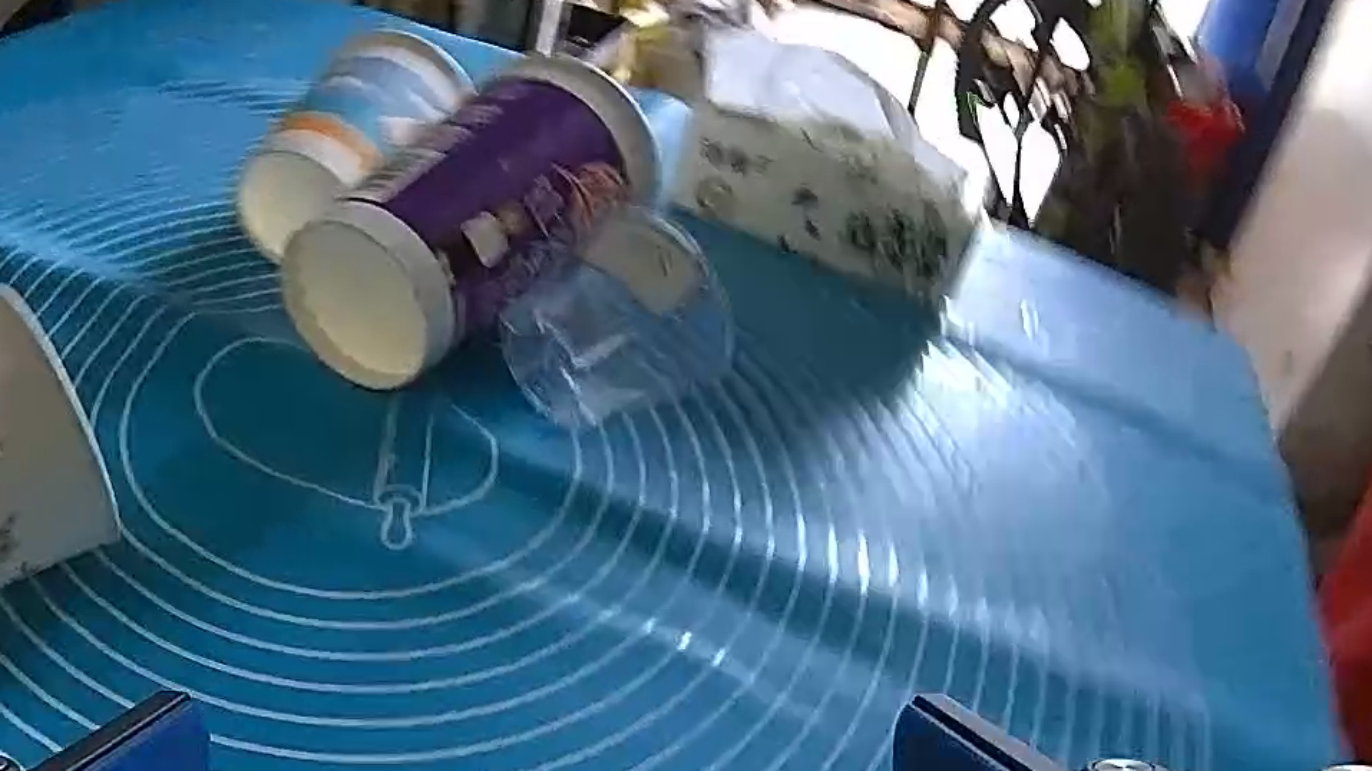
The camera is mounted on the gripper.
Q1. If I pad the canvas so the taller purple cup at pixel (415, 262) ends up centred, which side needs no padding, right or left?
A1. right

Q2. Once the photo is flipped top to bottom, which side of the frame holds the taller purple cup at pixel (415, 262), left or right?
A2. left

